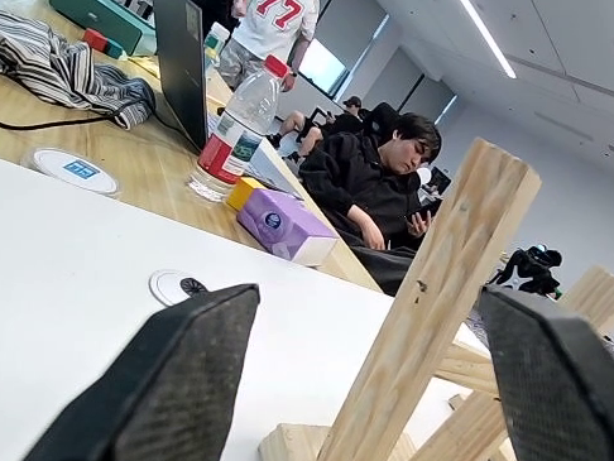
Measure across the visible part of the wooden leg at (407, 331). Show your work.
Actual span ~ 3.5 cm
Edges: (385, 320), (445, 350)
Span in pixels = sqrt((445 - 385)**2 + (350 - 320)**2) = 67 px
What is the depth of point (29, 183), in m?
0.33
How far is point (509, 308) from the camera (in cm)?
7.9
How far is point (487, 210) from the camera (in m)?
0.17
